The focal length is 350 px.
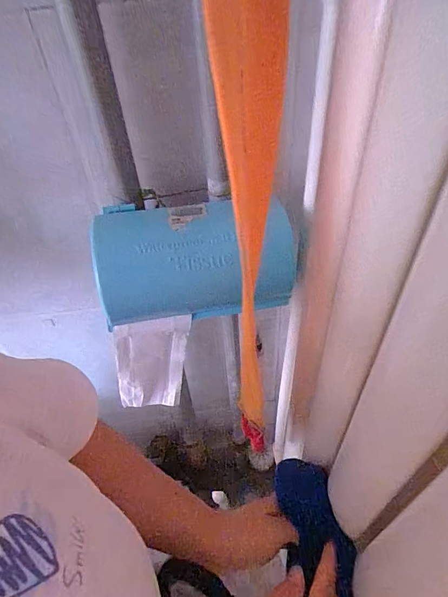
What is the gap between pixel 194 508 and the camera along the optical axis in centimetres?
35.4

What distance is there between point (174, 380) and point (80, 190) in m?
0.319

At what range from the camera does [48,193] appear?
0.516 meters

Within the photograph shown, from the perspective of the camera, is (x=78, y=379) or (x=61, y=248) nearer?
(x=78, y=379)

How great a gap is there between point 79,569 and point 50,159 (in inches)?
18.90

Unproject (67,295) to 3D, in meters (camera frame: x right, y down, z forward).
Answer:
(-0.282, -0.005, 0.637)

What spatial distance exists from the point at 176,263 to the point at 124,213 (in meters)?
0.104

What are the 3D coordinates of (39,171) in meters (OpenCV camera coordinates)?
(-0.259, -0.178, 0.494)

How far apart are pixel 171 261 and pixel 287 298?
0.553ft

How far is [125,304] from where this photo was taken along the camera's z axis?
0.450 metres

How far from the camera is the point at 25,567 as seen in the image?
0.173 metres

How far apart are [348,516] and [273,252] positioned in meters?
0.294

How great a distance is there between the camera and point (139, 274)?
1.406 ft

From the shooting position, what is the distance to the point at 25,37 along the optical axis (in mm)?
387

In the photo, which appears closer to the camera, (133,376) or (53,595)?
(53,595)

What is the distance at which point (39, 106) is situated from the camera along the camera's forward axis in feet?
1.458

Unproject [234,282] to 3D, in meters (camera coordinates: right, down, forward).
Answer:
(0.012, -0.019, 0.423)

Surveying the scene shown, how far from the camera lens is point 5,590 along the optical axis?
16.4cm

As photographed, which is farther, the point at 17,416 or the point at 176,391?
the point at 176,391

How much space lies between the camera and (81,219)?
1.794ft

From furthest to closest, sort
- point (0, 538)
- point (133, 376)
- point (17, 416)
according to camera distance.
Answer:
point (133, 376) > point (17, 416) > point (0, 538)

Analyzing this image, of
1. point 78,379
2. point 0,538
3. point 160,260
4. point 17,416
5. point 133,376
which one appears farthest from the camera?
point 133,376

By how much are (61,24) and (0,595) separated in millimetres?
471
